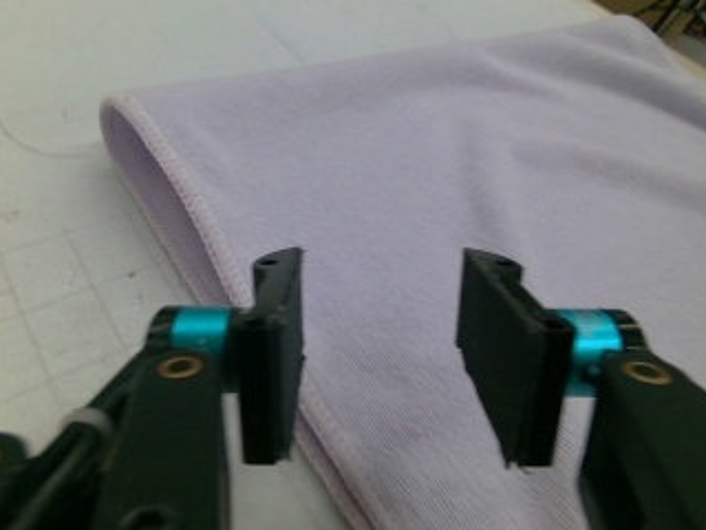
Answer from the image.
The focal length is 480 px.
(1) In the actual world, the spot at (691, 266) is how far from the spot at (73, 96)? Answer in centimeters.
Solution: ~28.5 cm
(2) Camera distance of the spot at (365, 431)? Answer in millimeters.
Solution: ~136 mm
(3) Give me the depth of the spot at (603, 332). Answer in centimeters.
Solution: ~8.0 cm
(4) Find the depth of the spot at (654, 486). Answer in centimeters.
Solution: ~5.6 cm
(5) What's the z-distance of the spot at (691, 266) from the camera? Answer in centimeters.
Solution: ~22.7 cm
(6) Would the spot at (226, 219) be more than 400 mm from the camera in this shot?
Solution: No
